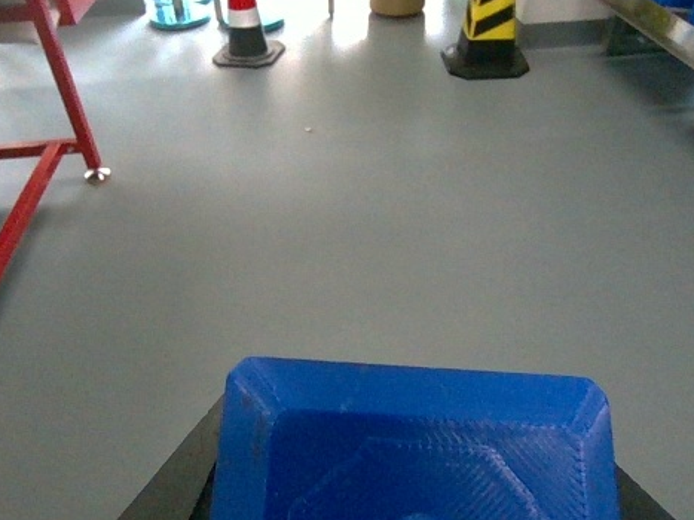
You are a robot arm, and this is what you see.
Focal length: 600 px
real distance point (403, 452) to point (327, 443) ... 0.008 m.
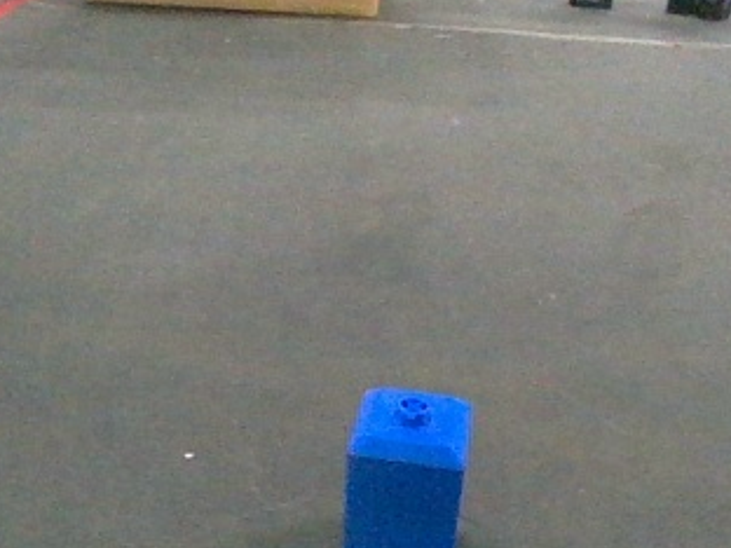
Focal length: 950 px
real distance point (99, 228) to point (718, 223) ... 0.494 m.
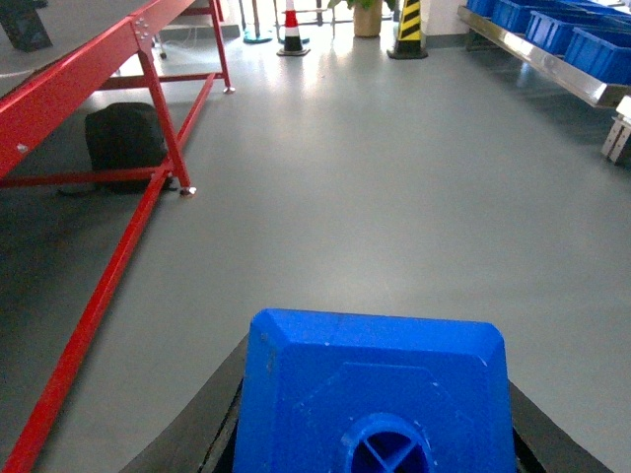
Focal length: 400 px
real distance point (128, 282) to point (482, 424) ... 1.637 m.
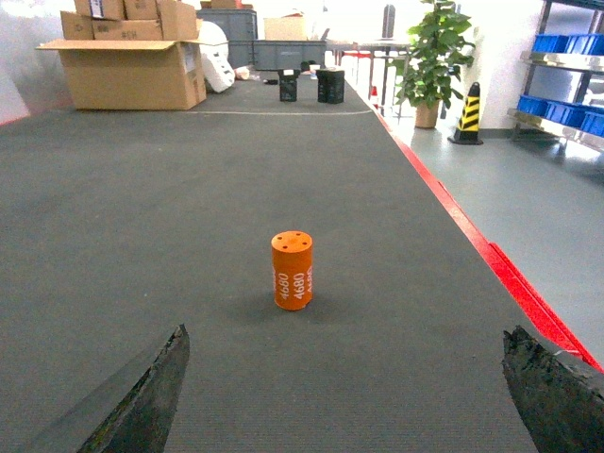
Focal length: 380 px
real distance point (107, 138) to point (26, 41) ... 0.680 m.
